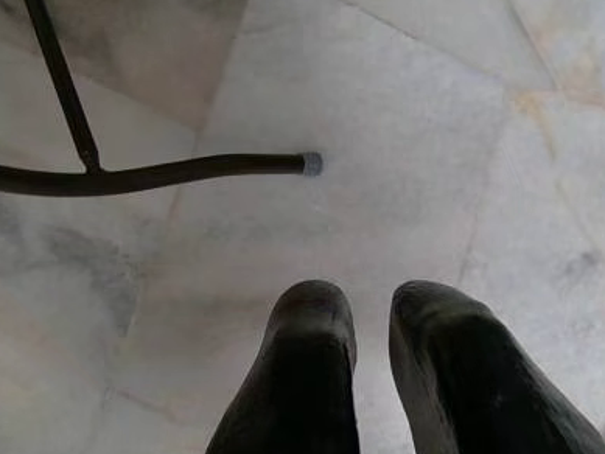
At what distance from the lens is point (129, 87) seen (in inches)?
31.28

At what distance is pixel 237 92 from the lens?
776 mm

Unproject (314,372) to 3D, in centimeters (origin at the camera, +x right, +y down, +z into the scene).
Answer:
(0.1, 1.6, 6.8)

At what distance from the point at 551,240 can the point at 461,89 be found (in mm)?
205

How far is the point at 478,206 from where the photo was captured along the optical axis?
70.8 centimetres

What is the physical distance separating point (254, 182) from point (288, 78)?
5.50 inches

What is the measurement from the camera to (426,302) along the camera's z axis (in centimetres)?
8.7

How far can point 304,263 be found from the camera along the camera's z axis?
705 millimetres

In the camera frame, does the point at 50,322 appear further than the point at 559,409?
Yes

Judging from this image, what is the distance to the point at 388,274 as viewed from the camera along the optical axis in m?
0.695

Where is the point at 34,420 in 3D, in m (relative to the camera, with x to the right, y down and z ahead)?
(-0.295, 0.214, 0.682)

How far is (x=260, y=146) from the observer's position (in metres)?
0.752

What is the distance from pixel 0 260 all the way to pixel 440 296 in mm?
750

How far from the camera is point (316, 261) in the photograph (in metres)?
0.704

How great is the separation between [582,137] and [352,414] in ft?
2.420

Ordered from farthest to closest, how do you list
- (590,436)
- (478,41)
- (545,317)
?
1. (478,41)
2. (545,317)
3. (590,436)

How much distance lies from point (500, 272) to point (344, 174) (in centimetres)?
20.5

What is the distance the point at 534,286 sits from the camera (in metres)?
0.680

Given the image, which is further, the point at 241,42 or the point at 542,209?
the point at 241,42

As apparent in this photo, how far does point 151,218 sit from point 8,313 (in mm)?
197

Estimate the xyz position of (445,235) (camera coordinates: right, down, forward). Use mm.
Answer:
(160, 10, 702)

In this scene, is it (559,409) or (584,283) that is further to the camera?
(584,283)

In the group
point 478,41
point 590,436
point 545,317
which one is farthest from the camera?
point 478,41
